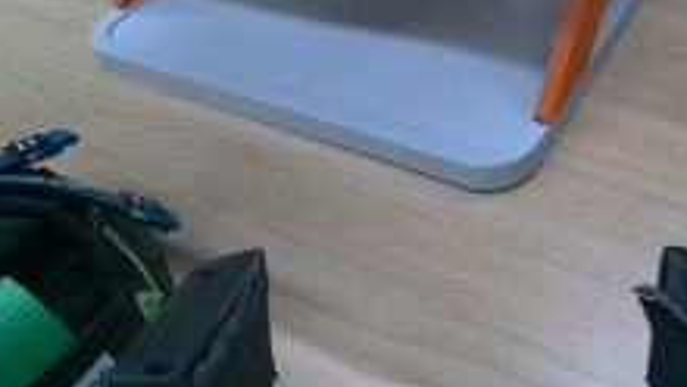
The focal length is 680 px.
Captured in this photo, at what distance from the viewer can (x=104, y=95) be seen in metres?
0.345

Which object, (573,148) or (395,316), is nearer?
(395,316)

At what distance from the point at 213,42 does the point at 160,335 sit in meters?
0.280

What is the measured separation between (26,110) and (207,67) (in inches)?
3.76

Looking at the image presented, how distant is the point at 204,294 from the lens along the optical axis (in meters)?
0.088

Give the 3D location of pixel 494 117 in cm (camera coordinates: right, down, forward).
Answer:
(6.0, -3.0, 26.4)

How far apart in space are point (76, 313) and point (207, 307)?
7.7 cm

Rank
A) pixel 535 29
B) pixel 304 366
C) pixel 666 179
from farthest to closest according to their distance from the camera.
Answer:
pixel 535 29 > pixel 666 179 > pixel 304 366

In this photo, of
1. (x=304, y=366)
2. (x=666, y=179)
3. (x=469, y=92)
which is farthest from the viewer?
(x=469, y=92)

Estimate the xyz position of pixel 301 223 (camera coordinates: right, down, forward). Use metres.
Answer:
(-0.015, 0.012, 0.264)

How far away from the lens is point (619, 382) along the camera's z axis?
195mm

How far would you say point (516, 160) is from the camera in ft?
0.806

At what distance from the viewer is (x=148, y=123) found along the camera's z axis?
1.061 ft

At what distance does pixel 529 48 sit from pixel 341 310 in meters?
0.141

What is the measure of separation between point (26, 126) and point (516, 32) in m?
0.233

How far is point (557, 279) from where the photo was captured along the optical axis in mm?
223

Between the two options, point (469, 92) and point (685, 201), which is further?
point (469, 92)

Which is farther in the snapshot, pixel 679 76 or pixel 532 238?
pixel 679 76

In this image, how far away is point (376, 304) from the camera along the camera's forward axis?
9.13 inches

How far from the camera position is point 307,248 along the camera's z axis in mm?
255

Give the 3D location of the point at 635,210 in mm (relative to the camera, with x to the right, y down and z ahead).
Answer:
(105, 6, 236)

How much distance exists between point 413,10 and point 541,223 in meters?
0.134

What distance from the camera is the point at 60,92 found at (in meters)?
0.354
